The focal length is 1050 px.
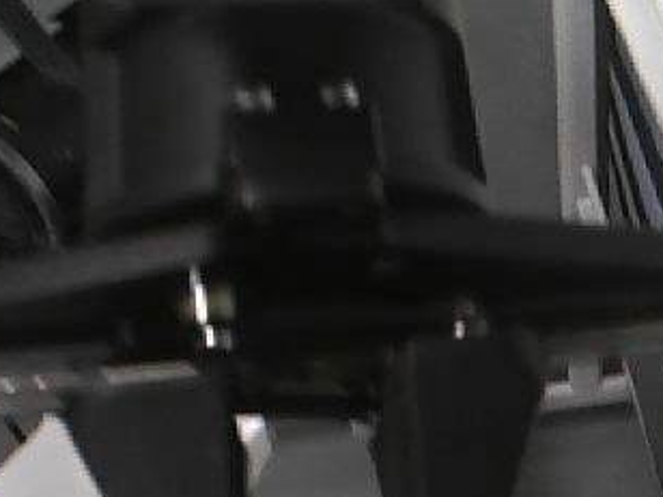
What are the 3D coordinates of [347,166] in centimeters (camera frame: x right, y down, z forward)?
(0.2, -1.1, 14.3)

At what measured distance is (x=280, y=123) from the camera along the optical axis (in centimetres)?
14.6

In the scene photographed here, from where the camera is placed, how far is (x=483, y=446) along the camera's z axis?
148 millimetres

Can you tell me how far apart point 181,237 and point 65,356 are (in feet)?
0.09

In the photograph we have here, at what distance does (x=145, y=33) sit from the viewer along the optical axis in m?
0.16

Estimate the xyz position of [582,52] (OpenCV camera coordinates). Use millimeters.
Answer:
(217, -169, 914)

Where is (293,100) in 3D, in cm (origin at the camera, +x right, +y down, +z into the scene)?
(-0.5, -2.1, 14.9)

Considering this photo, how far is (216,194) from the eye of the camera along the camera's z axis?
14.6 cm

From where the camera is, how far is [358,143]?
145 mm

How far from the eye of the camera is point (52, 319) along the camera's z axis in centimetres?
14.9

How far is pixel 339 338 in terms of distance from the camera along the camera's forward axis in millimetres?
148

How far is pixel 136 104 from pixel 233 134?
22 millimetres

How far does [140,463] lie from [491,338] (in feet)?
0.17

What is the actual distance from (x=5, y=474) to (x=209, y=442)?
34.6cm

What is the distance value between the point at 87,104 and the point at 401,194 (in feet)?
0.20

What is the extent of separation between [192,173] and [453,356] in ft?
0.15

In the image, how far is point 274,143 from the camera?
14.3 centimetres

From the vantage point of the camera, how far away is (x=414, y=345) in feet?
0.47
